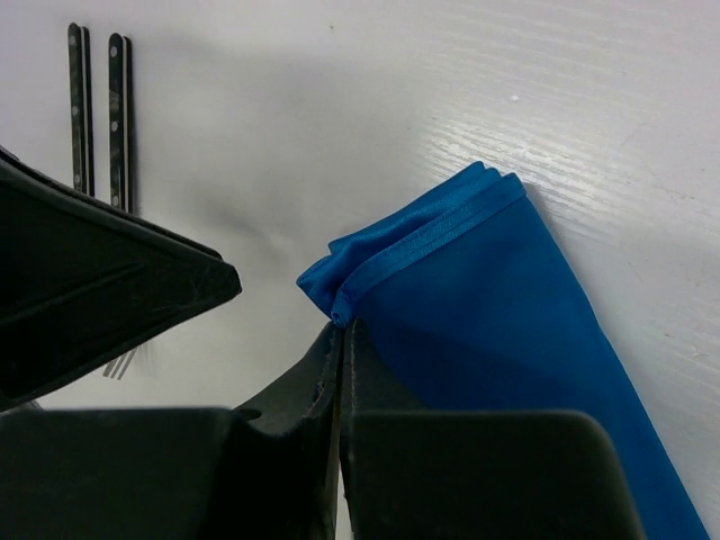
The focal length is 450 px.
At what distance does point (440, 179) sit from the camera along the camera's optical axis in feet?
0.57

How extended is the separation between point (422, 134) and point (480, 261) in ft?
0.19

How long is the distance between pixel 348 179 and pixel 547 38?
9.2cm

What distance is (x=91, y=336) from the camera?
142 millimetres

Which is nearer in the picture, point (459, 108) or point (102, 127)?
point (459, 108)

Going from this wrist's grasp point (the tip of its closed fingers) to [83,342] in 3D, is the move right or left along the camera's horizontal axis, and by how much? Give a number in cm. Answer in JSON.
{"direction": "left", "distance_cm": 8.4}

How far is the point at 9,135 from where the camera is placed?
0.36 meters

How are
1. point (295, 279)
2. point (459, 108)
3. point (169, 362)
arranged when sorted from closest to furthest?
point (459, 108) < point (295, 279) < point (169, 362)

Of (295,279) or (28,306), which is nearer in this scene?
(28,306)

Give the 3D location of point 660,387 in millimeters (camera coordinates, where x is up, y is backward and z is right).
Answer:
(-36, -140, 95)

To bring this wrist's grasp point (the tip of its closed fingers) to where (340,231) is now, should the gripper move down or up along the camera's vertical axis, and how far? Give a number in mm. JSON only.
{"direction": "up", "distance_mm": 38}

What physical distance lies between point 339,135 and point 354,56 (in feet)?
0.11

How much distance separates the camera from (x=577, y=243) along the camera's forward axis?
5.94 inches

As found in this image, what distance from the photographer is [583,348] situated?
146mm

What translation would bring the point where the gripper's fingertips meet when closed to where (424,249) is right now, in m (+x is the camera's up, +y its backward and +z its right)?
(0.028, -0.011, 0.028)

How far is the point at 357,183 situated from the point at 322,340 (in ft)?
0.31

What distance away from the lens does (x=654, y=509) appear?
5.44 inches

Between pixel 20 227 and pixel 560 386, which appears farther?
pixel 560 386

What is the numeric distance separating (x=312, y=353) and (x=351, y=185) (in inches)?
4.10

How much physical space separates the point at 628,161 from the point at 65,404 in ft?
1.32

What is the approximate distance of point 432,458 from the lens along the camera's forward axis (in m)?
0.03

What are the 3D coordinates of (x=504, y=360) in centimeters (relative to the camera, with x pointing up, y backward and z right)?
(-3.1, -15.6, 5.0)

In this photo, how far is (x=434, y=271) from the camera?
0.16 metres

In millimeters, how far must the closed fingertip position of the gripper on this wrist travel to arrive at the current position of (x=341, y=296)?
12

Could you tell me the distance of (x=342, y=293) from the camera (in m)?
0.15

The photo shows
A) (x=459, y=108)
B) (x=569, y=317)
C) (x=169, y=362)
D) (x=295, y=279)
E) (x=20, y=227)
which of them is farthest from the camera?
(x=169, y=362)

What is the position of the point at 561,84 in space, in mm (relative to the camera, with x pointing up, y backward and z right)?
(64, -150, 68)
